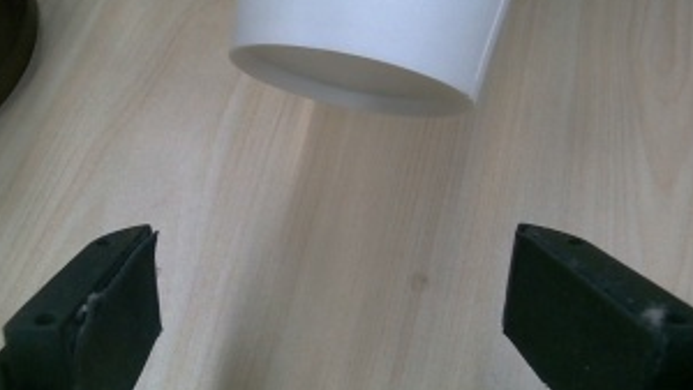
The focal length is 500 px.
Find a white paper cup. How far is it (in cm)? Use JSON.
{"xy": [370, 21], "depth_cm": 8.7}
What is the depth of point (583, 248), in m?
0.085
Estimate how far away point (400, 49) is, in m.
0.088
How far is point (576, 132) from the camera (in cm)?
18.6
